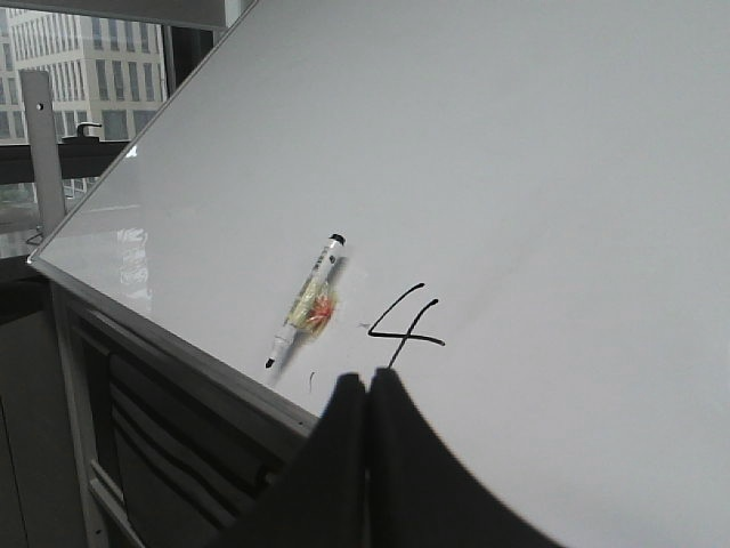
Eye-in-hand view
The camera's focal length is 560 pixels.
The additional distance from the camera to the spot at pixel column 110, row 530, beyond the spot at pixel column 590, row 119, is 68.1 cm.
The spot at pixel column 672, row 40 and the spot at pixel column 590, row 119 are 9.1 cm apart.
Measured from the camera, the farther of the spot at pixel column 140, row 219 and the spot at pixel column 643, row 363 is the spot at pixel column 140, row 219.
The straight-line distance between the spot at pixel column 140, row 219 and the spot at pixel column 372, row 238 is 41.1 cm.
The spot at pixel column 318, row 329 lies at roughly 47.2 cm from the camera.
